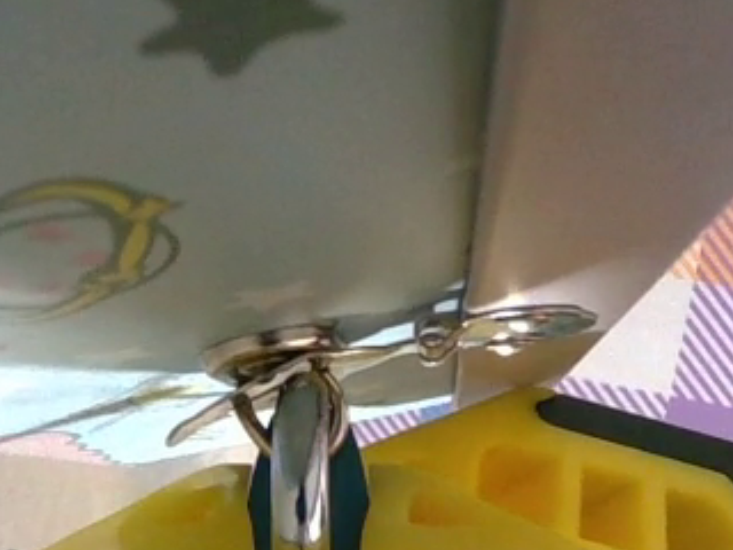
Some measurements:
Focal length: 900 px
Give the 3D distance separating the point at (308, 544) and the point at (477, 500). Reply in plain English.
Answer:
Looks like 19 mm.
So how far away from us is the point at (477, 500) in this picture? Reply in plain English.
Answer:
That's 85 mm.
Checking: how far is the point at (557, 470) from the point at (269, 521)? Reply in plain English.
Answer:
Roughly 51 mm in a straight line.
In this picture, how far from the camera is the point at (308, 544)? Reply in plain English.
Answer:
Estimated at 73 mm.
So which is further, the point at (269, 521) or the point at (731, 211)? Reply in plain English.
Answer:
I'd go with the point at (731, 211).
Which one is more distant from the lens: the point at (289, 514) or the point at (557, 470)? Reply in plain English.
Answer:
the point at (557, 470)
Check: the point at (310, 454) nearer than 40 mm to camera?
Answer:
No
